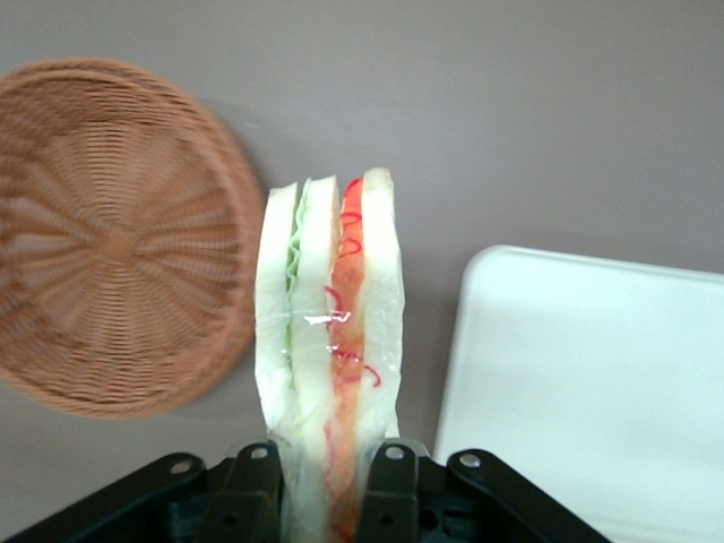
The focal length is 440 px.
Question: Which of these is closer to the viewer: the cream tray seen at <587, 385> or the plastic-wrapped sandwich seen at <330, 341>?
Answer: the plastic-wrapped sandwich

Question: Range to the spot at <302, 472>? Use centimeters.
Answer: 12.0 cm

Question: Can you tell how far the reddish-brown wicker basket seen at <106, 239> is from the camera? Use centimeters.
Answer: 39.3 cm

Question: From the camera, how far is the spot at <44, 40>? Use centimeters.
Answer: 38.6 cm

Question: Is the spot at <403, 517> in excess of 5.2 cm from the lens?
Answer: yep

Question: Find the distance between the spot at <655, 282> and the camera. Use centimeters.
Answer: 38.8 cm

Question: Where along the depth axis is the spot at <584, 398>, counting from the camera? Use centimeters.
Answer: 40.6 cm

